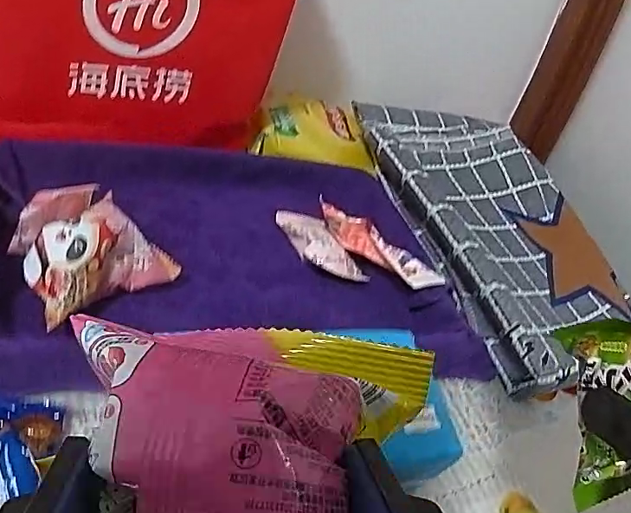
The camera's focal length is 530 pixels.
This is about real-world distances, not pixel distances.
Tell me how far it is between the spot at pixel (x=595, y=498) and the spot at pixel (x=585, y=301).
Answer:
14.8in.
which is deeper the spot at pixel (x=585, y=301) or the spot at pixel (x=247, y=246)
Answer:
The spot at pixel (x=585, y=301).
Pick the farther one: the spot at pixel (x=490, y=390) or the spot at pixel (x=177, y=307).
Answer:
The spot at pixel (x=490, y=390).
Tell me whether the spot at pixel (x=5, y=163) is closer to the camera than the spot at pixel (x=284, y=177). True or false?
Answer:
True.
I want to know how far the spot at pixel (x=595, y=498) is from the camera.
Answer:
7.0in.
